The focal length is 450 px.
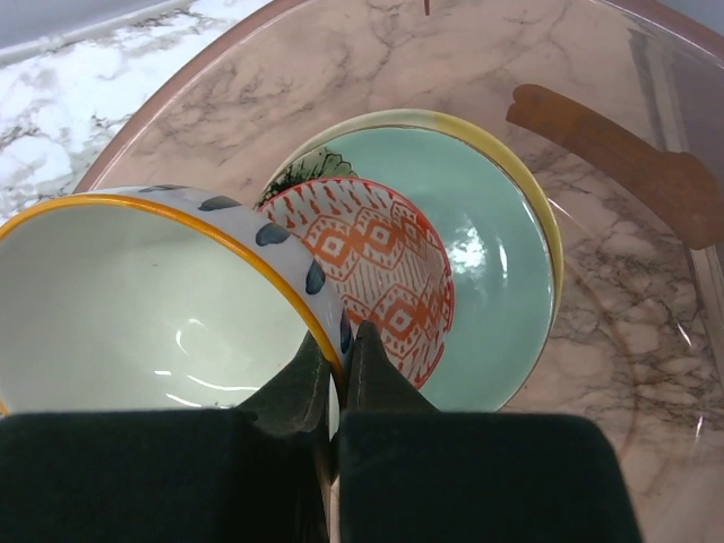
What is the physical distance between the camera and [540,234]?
0.26 meters

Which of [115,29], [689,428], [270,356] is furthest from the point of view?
[115,29]

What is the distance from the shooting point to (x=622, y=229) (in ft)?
1.06

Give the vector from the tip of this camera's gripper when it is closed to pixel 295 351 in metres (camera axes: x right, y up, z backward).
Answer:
(-0.019, -0.008, -0.009)

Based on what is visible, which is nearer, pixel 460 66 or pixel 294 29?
pixel 460 66

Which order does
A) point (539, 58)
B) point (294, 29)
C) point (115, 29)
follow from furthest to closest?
point (115, 29)
point (294, 29)
point (539, 58)

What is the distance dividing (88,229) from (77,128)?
1.223 ft

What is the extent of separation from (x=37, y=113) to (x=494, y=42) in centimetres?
43.0

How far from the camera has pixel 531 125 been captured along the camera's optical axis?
11.43 inches

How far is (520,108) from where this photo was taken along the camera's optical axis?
0.916 feet

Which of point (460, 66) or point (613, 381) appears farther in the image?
point (460, 66)

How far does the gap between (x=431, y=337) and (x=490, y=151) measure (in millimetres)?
140

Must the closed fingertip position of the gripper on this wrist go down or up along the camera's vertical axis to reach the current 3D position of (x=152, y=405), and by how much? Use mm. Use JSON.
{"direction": "down", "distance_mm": 29}

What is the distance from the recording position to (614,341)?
0.32 metres

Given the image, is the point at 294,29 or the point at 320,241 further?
the point at 294,29

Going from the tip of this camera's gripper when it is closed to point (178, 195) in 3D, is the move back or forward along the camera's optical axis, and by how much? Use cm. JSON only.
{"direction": "back", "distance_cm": 3.7}

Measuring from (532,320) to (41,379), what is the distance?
0.23 meters

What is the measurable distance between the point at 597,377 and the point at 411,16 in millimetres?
319

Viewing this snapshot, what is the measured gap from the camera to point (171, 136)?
39.8cm

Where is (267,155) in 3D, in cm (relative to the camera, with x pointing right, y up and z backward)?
(-8.3, 10.1, -37.9)

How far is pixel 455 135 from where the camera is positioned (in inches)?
11.19

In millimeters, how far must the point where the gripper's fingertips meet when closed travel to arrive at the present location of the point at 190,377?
65

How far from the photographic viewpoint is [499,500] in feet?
0.10

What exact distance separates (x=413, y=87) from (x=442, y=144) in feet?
0.37

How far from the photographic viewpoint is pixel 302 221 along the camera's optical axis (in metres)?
0.23

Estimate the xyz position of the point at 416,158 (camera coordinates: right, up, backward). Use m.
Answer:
(0.032, 0.072, -0.277)

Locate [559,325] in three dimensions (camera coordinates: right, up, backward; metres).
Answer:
(0.144, -0.038, -0.327)
